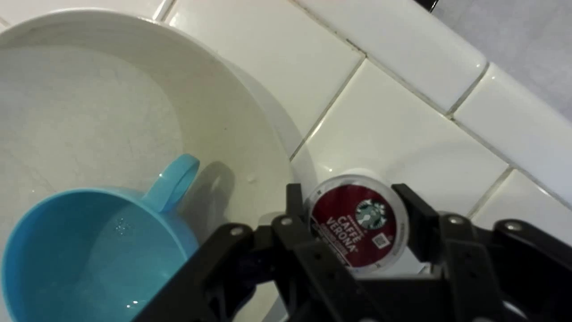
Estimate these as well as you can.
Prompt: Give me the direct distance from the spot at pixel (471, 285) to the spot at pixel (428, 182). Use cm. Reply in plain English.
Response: The spot at pixel (471, 285) and the spot at pixel (428, 182) sit about 12.6 cm from each other.

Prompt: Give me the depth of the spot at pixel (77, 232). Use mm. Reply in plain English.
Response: The spot at pixel (77, 232) appears at a camera distance of 199 mm.

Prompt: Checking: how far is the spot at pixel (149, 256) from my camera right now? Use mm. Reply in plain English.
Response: Measured from the camera, the spot at pixel (149, 256) is 212 mm away.

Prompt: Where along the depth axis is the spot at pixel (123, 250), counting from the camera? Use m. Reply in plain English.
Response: The spot at pixel (123, 250) has a depth from the camera of 0.213 m.

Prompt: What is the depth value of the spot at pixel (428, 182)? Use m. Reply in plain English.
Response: The depth of the spot at pixel (428, 182) is 0.200 m.

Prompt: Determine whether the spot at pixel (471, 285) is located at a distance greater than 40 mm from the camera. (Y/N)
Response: Y.

